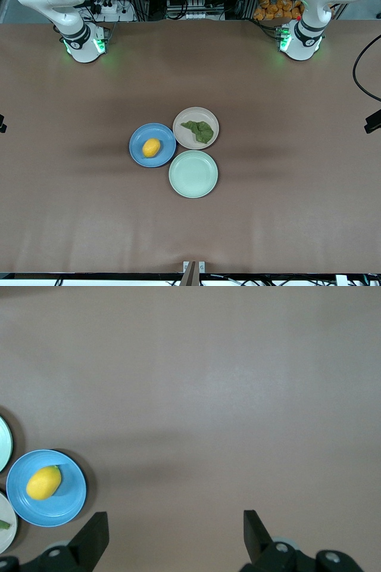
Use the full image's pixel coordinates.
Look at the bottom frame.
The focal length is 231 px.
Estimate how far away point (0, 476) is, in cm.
58.9
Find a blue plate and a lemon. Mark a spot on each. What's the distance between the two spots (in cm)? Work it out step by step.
Blue plate: pixel (66, 494), depth ≈ 58.3 cm
Lemon: pixel (43, 482), depth ≈ 52.7 cm
Gap across the image ≈ 5.0 cm
Depth gap = 58.3 - 52.7 = 5.6 cm
Total distance = √(gap across the image² + depth gap²) = √(5.0² + 5.6²) = 7.5 cm
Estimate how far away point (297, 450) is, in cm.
57.3
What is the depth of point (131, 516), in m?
0.59
